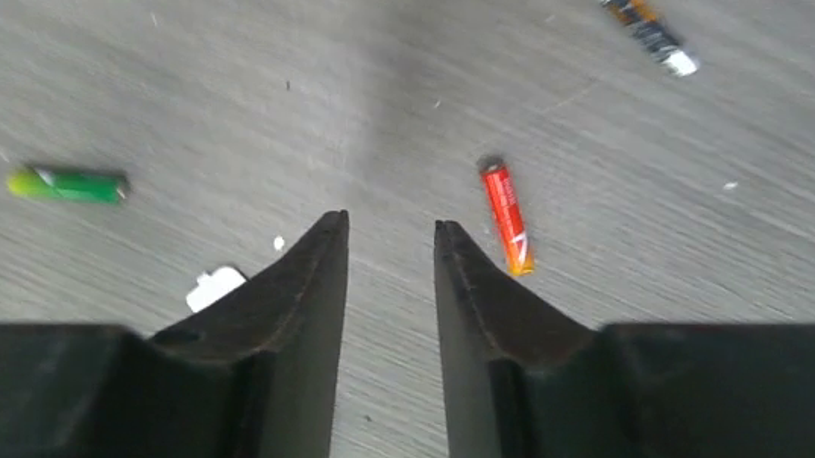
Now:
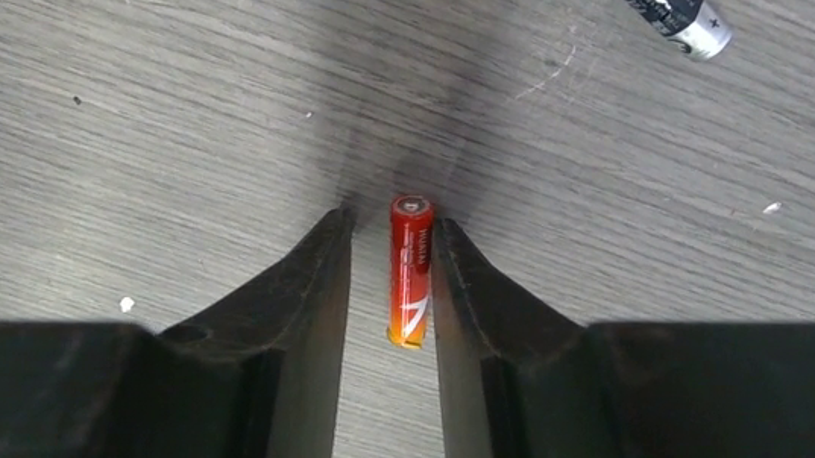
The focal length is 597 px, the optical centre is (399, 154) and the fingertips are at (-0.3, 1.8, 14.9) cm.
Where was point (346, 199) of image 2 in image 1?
[451, 165]
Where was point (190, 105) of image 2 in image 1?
[361, 92]
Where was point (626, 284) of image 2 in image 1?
[636, 241]
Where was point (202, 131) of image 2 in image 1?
[365, 111]
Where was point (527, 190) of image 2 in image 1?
[572, 165]
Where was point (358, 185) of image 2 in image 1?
[462, 155]
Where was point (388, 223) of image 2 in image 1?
[481, 183]
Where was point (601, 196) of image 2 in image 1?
[620, 172]
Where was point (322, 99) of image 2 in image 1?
[448, 93]
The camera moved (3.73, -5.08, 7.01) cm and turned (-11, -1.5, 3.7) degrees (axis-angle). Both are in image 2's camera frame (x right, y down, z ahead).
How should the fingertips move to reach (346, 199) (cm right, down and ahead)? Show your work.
In image 1: (451, 165)
Lens distortion: small
With the camera's turn undone = (451, 165) rotated by (11, 1.5, -3.7) degrees = (465, 45)
Shift in y = 45 − 199 = -154 px
Pixels from centre = 45 − 154 = -109 px
Depth = (focal length × move down − pixels from centre × move ahead) / shift = (597 × (-5.08) − (-109) × 7.01) / (-154) = (-3032.76 − (-764.09)) / (-154) = -2268.67 / (-154) = 14.7 cm
Right of the camera = (x − centre x) × depth / focal length = (346 − 399) × 14.7 / 597 = -1.3 cm
Down from the camera = (y − centre y) × depth / focal length = (199 − 154) × 14.7 / 597 = 1.1 cm
From the fingertips = (right, down, depth) − fingertips = (-1.3, 1.1, 14.7) − (-0.3, 1.8, 14.9) = (-1.0, -0.7, -0.2) cm
If I closed now, would that point be between the fingertips? yes
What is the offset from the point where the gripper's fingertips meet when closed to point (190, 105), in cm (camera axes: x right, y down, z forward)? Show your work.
In image 1: (361, 92)
Lens distortion: small
With the camera's turn undone = (361, 92) rotated by (11, 1.5, -3.7) degrees = (368, -25)
Shift in x = 368 − 190 = 178 px
Pixels from centre = 368 − 399 = -31 px
Depth = (focal length × move right − pixels from centre × move ahead) / shift = (597 × 3.73 − (-31) × 7.01) / 178 = (2226.81 − (-217.31)) / 178 = 2444.12 / 178 = 13.7 cm
Right of the camera = (x − centre x) × depth / focal length = (190 − 399) × 13.7 / 597 = -4.8 cm
Down from the camera = (y − centre y) × depth / focal length = (105 − 154) × 13.7 / 597 = -1.1 cm
From the fingertips = (right, down, depth) − fingertips = (-4.8, -1.1, 13.7) − (-0.3, 1.8, 14.9) = (-4.5, -2.9, -1.2) cm
If I closed now, would that point be between the fingertips? no
